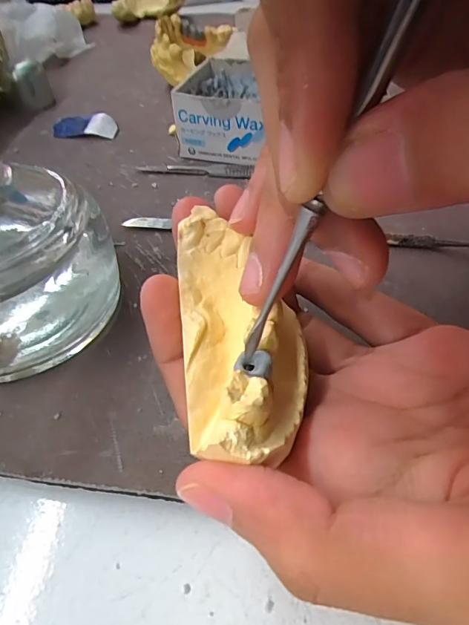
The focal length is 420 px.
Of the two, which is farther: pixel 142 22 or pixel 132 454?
pixel 142 22

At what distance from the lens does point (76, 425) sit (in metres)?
0.13

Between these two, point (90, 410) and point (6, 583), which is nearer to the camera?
point (6, 583)

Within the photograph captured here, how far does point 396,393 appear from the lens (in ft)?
0.35

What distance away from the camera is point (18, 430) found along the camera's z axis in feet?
0.41

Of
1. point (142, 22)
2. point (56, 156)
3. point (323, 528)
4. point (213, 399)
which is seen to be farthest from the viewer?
point (142, 22)

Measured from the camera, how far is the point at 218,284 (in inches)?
4.42

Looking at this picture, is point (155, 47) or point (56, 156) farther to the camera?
point (155, 47)

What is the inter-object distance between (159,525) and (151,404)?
0.04m

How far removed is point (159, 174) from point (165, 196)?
2.3cm

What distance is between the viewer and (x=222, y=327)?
0.361 feet

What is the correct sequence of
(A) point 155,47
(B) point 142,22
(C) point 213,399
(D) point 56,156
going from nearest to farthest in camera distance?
(C) point 213,399
(D) point 56,156
(A) point 155,47
(B) point 142,22

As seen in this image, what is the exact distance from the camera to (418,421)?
0.330ft

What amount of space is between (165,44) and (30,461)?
10.77 inches

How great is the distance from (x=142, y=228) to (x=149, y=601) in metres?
0.14

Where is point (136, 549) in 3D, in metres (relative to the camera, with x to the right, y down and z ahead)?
(-0.025, 0.060, 0.108)

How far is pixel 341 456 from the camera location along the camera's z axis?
0.289ft

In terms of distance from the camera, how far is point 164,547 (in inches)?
4.24

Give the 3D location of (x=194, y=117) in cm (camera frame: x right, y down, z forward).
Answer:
(-2.1, -10.2, 22.2)

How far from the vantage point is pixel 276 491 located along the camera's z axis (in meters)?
0.07

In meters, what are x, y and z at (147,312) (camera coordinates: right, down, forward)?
(-0.023, 0.000, 0.113)

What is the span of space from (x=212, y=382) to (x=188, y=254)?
35mm

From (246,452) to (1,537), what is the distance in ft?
0.26
